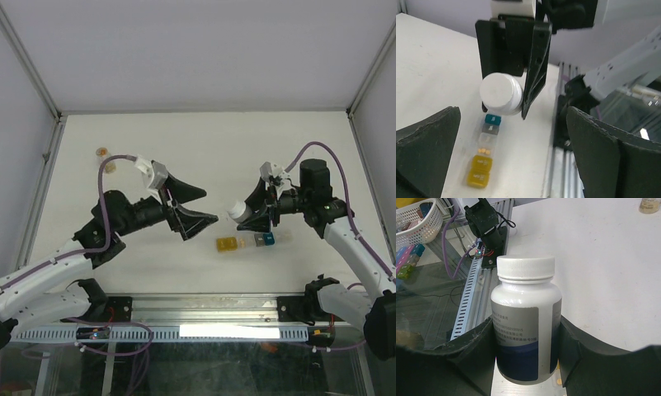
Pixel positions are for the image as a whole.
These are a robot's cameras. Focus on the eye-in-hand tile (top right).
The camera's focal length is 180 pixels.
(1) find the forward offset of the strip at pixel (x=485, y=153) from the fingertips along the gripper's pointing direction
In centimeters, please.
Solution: 6.8 cm
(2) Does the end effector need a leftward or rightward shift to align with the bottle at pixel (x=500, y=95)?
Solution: left
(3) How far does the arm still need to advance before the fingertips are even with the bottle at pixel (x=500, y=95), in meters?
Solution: 0.040 m
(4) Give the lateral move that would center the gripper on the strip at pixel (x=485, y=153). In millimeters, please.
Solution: left 62 mm
